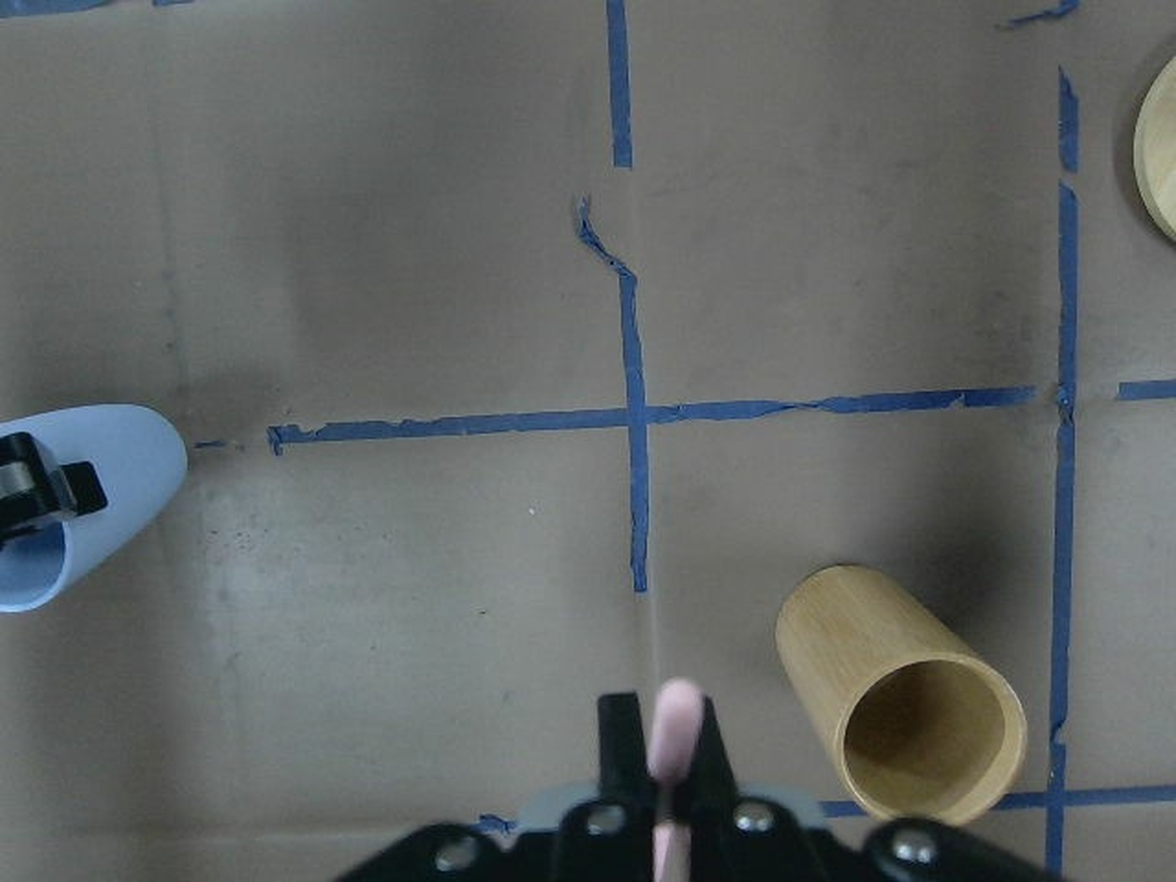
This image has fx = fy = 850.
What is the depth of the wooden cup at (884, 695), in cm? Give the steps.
Physical size ~ 14.3 cm
Endpoints: (788, 599), (993, 804)
Apparent size = sqrt((993 - 788)**2 + (804 - 599)**2) = 290 px
Distance from the camera = focal length * physical size / apparent size = 850 * 14.3 / 290 = 41.9 cm
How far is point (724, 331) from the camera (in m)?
0.465
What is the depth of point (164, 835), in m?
0.513
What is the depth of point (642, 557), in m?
0.483
